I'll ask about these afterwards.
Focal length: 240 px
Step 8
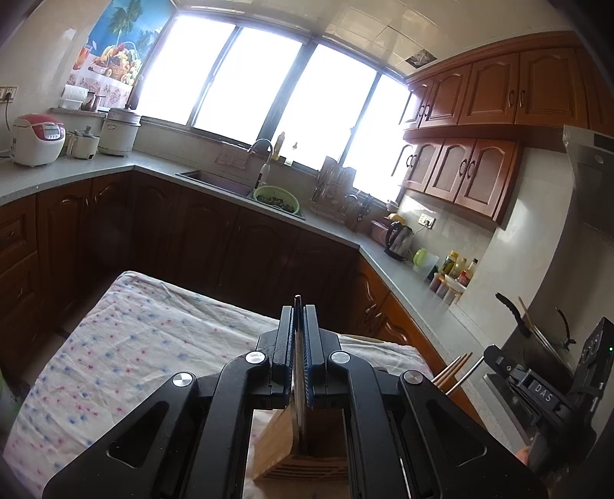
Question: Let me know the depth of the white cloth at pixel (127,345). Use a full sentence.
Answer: Relative to the camera, the white cloth at pixel (127,345) sits at a depth of 28 centimeters.

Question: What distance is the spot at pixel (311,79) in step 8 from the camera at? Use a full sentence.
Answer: The range from the camera to the spot at pixel (311,79) in step 8 is 164 centimeters.

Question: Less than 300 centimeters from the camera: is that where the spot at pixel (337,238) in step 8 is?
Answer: Yes

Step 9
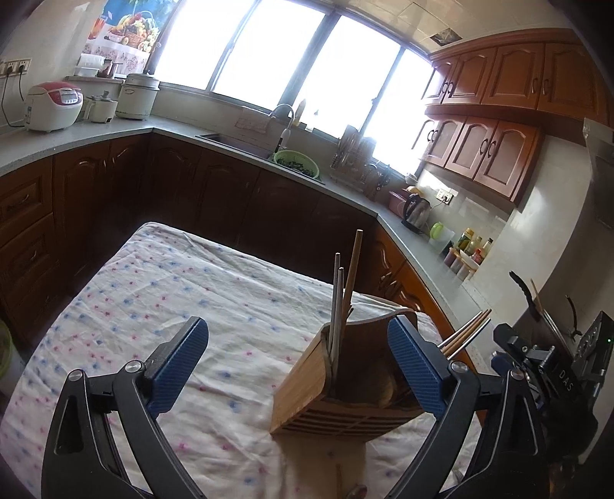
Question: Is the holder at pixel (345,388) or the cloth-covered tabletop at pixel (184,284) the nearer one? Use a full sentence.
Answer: From the camera's viewpoint, the closer of the holder at pixel (345,388) and the cloth-covered tabletop at pixel (184,284) is the holder.

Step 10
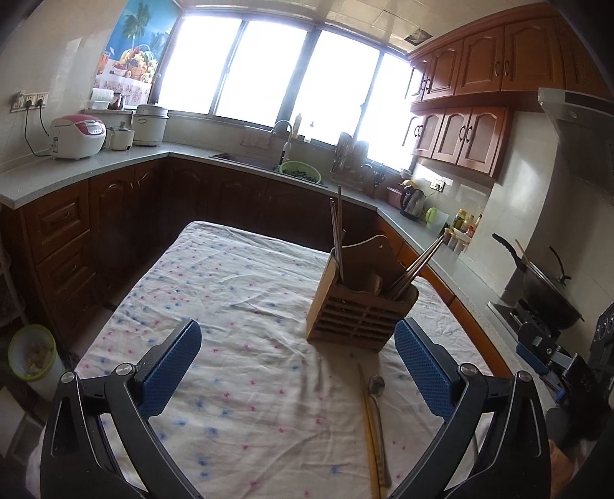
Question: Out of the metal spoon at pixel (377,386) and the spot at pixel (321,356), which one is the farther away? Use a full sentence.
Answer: Comparing how far the metal spoon at pixel (377,386) and the spot at pixel (321,356) are from the camera, the farther is the spot at pixel (321,356).

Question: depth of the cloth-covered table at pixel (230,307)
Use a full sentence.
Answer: The camera is separated from the cloth-covered table at pixel (230,307) by 39 centimeters.

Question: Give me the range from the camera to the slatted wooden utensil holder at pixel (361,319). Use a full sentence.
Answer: The slatted wooden utensil holder at pixel (361,319) has a depth from the camera of 35 centimeters.

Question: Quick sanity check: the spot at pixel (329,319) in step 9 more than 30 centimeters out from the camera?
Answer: Yes

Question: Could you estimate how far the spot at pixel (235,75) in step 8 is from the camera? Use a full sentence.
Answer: The spot at pixel (235,75) in step 8 appears at a camera distance of 157 centimeters.

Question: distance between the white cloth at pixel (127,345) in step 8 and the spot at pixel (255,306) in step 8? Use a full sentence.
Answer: The distance from the white cloth at pixel (127,345) in step 8 to the spot at pixel (255,306) in step 8 is 121 centimeters.

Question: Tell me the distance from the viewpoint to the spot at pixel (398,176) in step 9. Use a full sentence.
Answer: The depth of the spot at pixel (398,176) in step 9 is 186 centimeters.

